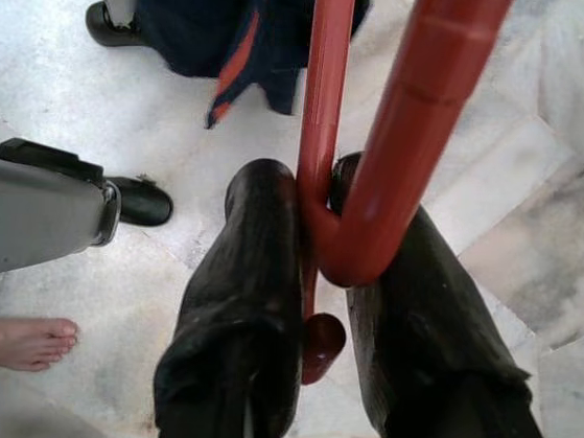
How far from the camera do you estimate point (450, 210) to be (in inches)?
29.36

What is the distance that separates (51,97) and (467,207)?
2.286ft

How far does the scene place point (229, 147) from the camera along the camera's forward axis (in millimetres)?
692

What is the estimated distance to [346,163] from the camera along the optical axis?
0.084 meters

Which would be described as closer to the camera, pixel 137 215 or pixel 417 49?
pixel 417 49

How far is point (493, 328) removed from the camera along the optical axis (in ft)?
0.215

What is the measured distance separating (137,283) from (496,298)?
635 millimetres

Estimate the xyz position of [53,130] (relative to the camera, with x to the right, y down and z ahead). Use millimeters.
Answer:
(-353, -132, 642)

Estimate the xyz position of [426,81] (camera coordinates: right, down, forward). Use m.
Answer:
(0.021, -0.021, 0.064)

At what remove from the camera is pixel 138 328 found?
0.683 meters

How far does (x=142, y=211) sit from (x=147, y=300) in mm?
146

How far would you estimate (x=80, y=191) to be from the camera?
1.054 ft

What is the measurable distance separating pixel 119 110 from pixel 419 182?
66.4 cm

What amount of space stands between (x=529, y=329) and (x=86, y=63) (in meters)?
0.890

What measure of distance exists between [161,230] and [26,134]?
0.236 m

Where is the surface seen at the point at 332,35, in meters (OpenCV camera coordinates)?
(0.008, -0.036, 0.082)

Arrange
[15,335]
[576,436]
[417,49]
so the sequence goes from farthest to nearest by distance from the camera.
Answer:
[576,436]
[15,335]
[417,49]

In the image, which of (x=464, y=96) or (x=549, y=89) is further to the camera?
(x=549, y=89)

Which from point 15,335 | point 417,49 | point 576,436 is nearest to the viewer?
point 417,49

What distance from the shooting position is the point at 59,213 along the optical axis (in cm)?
29.3

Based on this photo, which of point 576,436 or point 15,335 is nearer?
point 15,335

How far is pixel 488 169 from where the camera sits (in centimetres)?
74.7

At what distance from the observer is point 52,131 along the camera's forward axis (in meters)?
0.642
